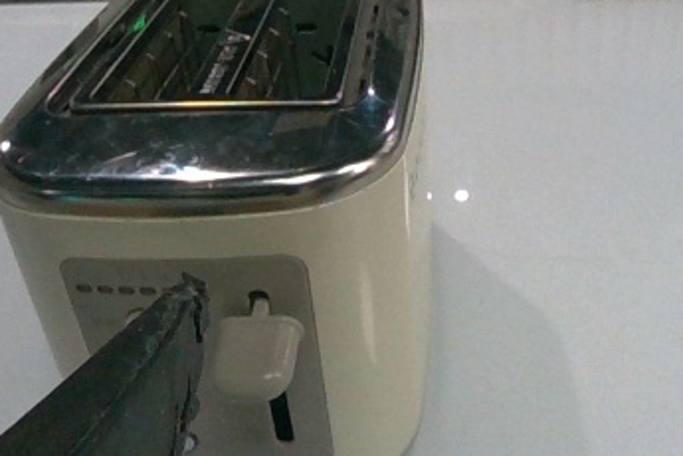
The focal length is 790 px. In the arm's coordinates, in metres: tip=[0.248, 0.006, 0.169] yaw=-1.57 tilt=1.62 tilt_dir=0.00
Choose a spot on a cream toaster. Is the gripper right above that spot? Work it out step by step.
Cream toaster: at (222, 223)
Where the gripper would land: below the picture
Error right in the picture ≈ -0.079 m
Error up in the picture ≈ 0.132 m
Picture right, in the arm's axes = (cos(yaw), sin(yaw)) = (cos(-1.57), sin(-1.57)) = (0.001, -1.000)
Picture up, in the arm's axes = (-sin(yaw), cos(yaw)) = (1.000, 0.001)
Move = error right * picture right + error up * picture up = -0.079 * (0.001, -1.000) + 0.132 * (1.000, 0.001) = (0.132, 0.079) m
New position = tip + move = (0.248, 0.006) + (0.132, 0.079) = (0.380, 0.085) m
Length of the move = sqrt(0.132^2 + 0.079^2) = 0.154 m
Lined up (within 0.02 m)? 0.154 >= 0.02, so no
